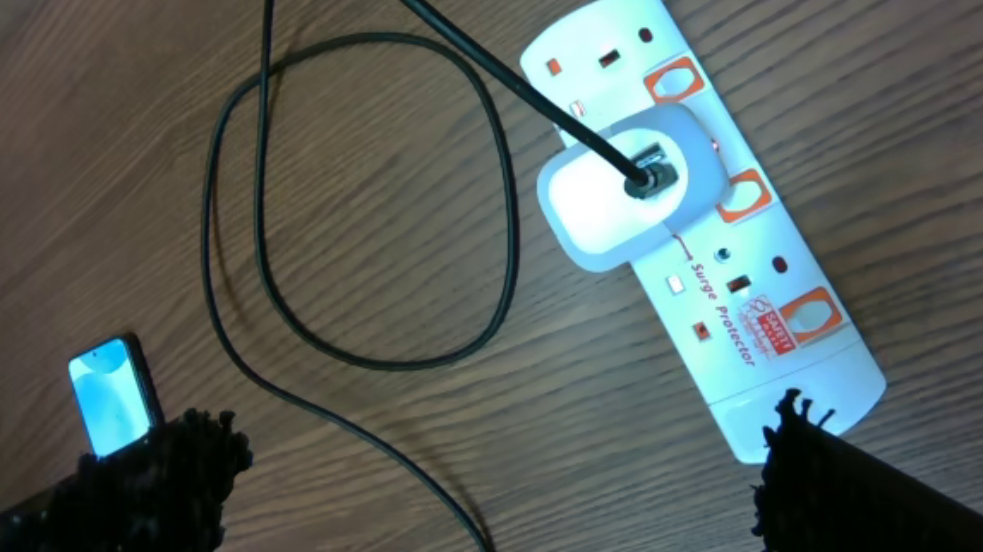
[INFO] distance from fingertips to the socket strip @ x=712, y=285 (mm): 160
